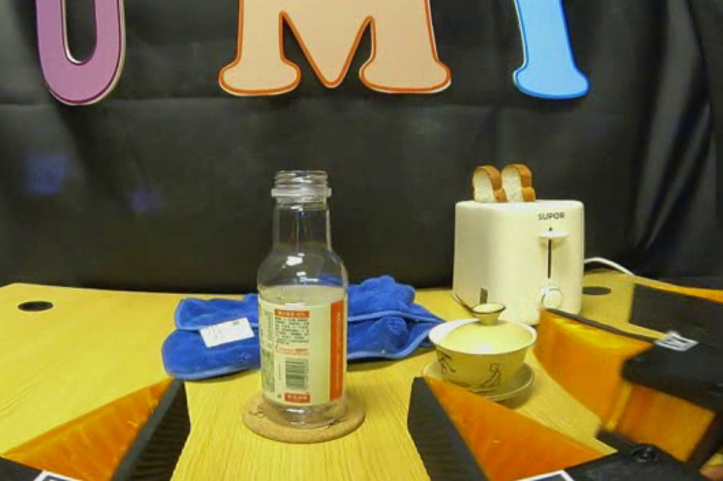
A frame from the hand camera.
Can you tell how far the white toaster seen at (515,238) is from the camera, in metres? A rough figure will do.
0.44
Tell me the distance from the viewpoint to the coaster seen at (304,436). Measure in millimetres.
268
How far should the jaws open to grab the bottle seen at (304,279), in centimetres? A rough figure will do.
6
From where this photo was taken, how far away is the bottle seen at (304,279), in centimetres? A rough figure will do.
27
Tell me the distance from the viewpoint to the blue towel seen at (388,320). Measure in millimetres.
416
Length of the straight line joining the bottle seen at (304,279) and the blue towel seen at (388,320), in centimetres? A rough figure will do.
19
